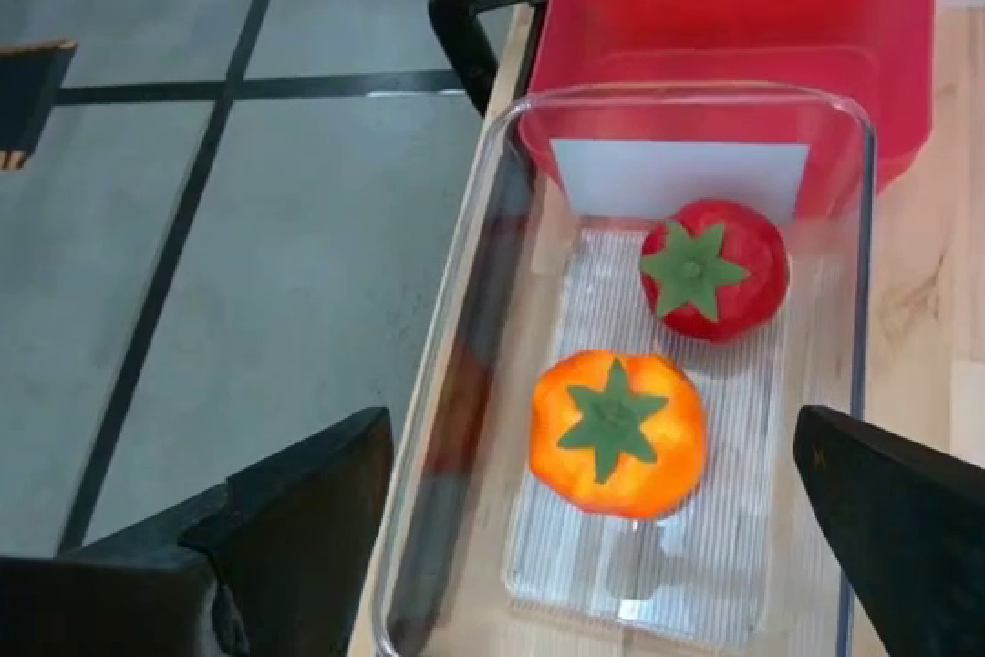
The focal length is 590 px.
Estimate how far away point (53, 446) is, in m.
1.527
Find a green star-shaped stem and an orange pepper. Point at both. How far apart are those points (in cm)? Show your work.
Green star-shaped stem: pixel (686, 267), depth ≈ 25.6 cm
Orange pepper: pixel (617, 413), depth ≈ 24.5 cm
Offset across the image ≈ 6.9 cm
Depth offset = 25.6 - 24.5 = 1.1 cm
Straight-line distance = √(offset across the image² + depth offset²) = √(6.9² + 1.1²) = 7.0 cm
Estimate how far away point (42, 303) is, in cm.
170.1
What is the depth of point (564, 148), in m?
0.282
